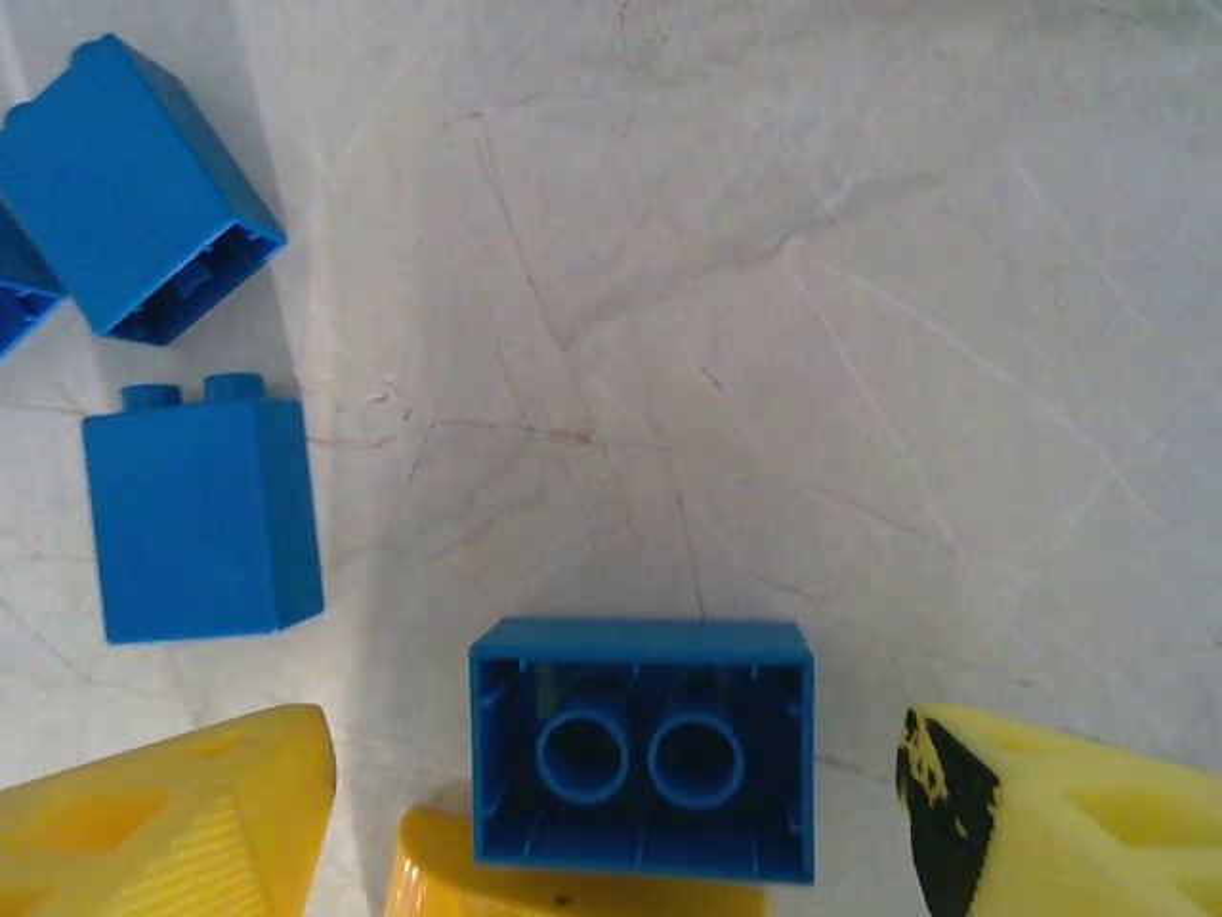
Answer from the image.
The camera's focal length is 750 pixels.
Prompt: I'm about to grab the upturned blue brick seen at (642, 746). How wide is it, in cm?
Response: 4.7 cm

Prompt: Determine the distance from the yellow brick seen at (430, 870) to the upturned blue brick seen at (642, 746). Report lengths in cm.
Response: 4.0 cm

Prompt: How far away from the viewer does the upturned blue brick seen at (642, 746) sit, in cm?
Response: 11.2 cm

